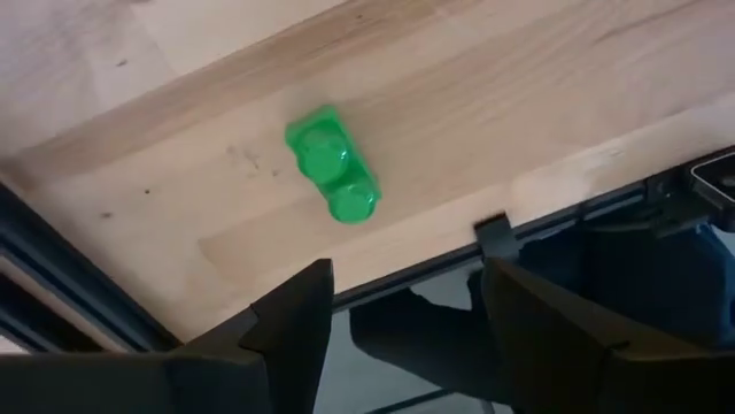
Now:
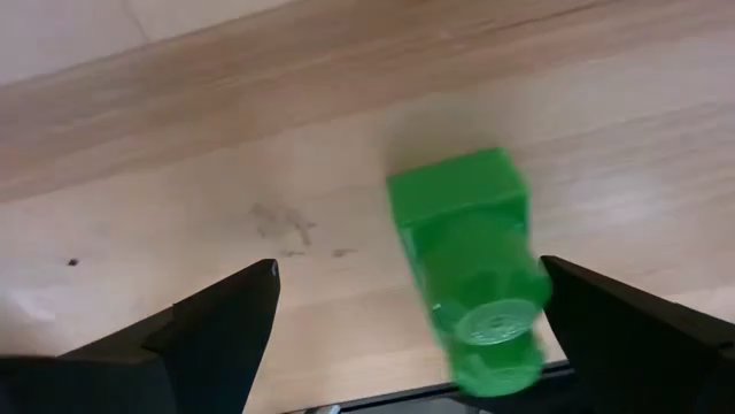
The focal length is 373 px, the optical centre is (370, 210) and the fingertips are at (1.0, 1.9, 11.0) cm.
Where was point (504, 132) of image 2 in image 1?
[326, 96]
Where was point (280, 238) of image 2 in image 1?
[243, 167]
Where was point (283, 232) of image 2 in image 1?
[243, 163]
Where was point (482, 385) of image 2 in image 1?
[344, 210]
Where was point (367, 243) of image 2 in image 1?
[287, 164]
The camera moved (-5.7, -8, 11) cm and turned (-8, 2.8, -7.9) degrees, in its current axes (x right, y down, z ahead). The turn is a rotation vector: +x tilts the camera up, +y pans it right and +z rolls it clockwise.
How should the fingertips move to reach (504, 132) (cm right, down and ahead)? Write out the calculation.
In image 1: (326, 96)
Lens distortion: small
Without the rotation = (326, 96) rotated by (8, -2.8, 7.9) degrees = (325, 29)
Disparity in x = 325 - 504 = -179 px
Pixels from centre = 325 - 370 = -45 px
Depth = (focal length · move right - pixels from centre · move ahead) / disparity = (373 · (-5.7) - (-45) · 11) / (-179) = (-2126.1 - (-495)) / (-179) = -1631.1 / (-179) = 9.1 cm
Right of the camera = (x - centre x) · depth / focal length = (504 - 370) · 9.1 / 373 = 3.3 cm
Down from the camera = (y - centre y) · depth / focal length = (132 - 210) · 9.1 / 373 = -1.9 cm
From the fingertips = (right, down, depth) - fingertips = (3.3, -1.9, 9.1) - (1.0, 1.9, 11.0) = (2.3, -3.8, -1.9) cm
Between the fingers? no
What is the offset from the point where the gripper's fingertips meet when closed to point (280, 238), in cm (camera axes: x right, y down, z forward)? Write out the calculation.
In image 1: (243, 167)
Lens distortion: small
Without the rotation = (243, 167) rotated by (8, -2.8, 7.9) degrees = (229, 92)
Disparity in y = 92 - 238 = -146 px
Pixels from centre = 92 - 210 = -118 px
Depth = (focal length · move down - pixels from centre · move ahead) / disparity = (373 · (-8) - (-118) · 11) / (-146) = (-2984 - (-1298)) / (-146) = -1686 / (-146) = 11.5 cm
Right of the camera = (x - centre x) · depth / focal length = (280 - 370) · 11.5 / 373 = -2.8 cm
Down from the camera = (y - centre y) · depth / focal length = (238 - 210) · 11.5 / 373 = 0.9 cm
From the fingertips = (right, down, depth) - fingertips = (-2.8, 0.9, 11.5) - (1.0, 1.9, 11.0) = (-3.8, -1.0, 0.5) cm
Between the fingers? maybe
